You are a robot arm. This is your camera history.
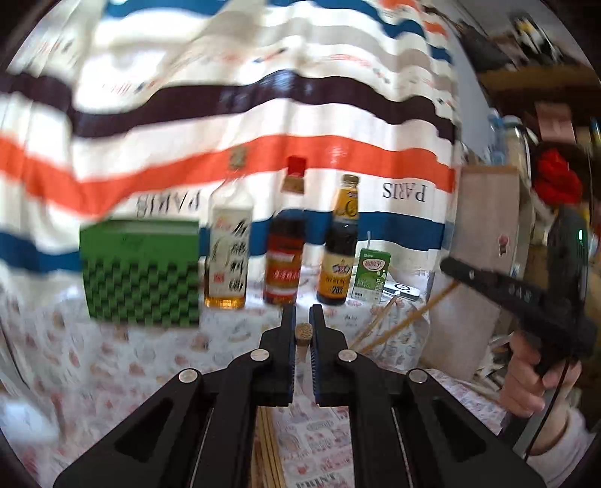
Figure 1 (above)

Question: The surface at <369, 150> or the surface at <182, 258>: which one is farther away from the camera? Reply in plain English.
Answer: Between the surface at <182, 258> and the surface at <369, 150>, the one that lies farther from the camera is the surface at <369, 150>.

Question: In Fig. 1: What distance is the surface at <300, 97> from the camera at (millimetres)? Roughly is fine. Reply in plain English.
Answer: The range from the camera to the surface at <300, 97> is 355 millimetres.

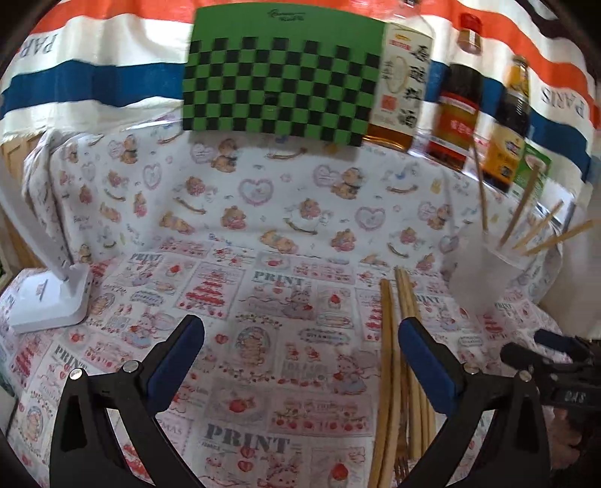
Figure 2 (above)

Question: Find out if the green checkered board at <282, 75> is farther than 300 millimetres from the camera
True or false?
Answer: false

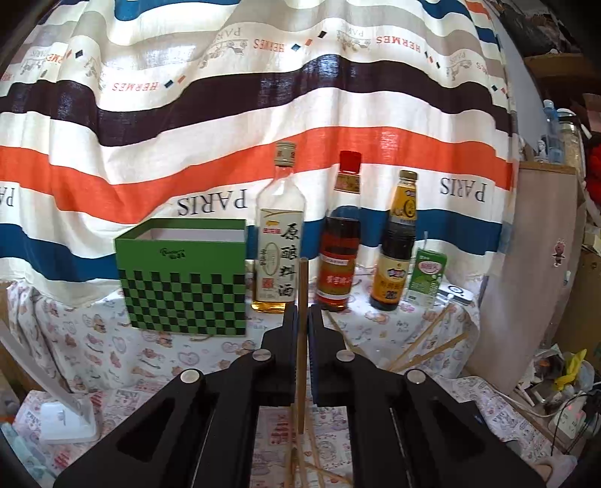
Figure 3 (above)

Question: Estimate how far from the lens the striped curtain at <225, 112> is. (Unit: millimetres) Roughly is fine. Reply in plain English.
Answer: From the look of it, the striped curtain at <225, 112> is 269 millimetres from the camera.

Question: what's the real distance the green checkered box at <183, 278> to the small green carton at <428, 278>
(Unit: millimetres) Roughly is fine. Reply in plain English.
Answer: A straight line from the green checkered box at <183, 278> to the small green carton at <428, 278> would be 416 millimetres long.

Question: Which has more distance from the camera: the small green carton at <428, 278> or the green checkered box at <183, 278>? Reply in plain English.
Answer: Between the green checkered box at <183, 278> and the small green carton at <428, 278>, the greater distance from the camera belongs to the small green carton.

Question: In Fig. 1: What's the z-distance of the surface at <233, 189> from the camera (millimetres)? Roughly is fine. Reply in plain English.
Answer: From the lens, the surface at <233, 189> is about 326 millimetres away.

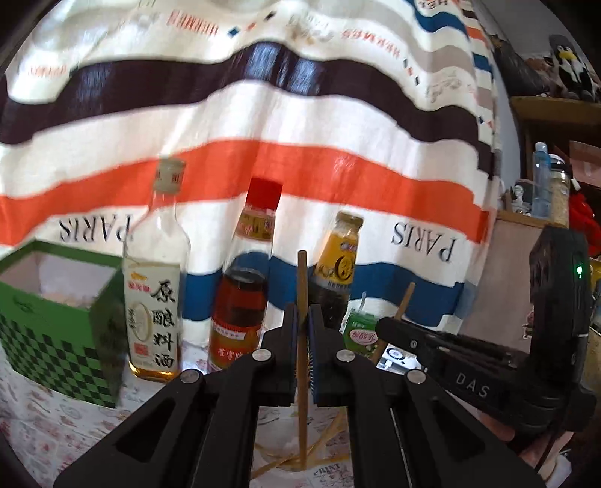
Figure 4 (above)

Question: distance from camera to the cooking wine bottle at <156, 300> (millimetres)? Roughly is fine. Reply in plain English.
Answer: The distance from the camera to the cooking wine bottle at <156, 300> comes out to 189 millimetres.

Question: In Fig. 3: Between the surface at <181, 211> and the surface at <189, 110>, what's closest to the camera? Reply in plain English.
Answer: Checking the surface at <181, 211> against the surface at <189, 110>, the one with less depth is the surface at <189, 110>.

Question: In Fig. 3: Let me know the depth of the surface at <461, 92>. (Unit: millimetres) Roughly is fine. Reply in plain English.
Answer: Along the camera's viewing axis, the surface at <461, 92> is 289 millimetres out.

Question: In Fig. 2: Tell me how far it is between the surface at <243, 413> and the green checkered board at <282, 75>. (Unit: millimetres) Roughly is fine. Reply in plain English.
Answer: As the crow flies, the surface at <243, 413> to the green checkered board at <282, 75> is 258 millimetres.

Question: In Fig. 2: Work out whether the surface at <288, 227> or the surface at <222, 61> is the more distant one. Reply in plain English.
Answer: Out of the surface at <288, 227> and the surface at <222, 61>, the one further from the camera is the surface at <288, 227>.

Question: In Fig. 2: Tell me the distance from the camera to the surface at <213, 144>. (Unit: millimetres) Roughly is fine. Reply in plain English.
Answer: The camera sees the surface at <213, 144> at a depth of 206 millimetres.

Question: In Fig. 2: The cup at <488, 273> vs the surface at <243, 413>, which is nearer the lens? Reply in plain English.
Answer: Of the two, the cup at <488, 273> and the surface at <243, 413>, the one nearest the camera is the surface at <243, 413>.

